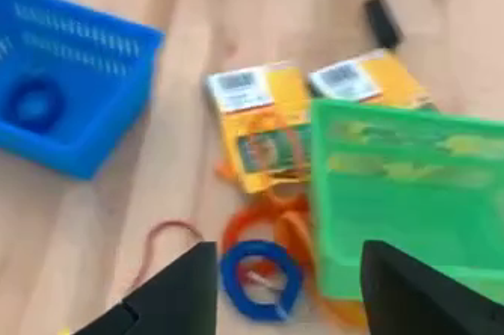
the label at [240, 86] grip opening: 1.6 inches
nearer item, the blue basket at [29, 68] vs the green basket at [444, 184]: the green basket
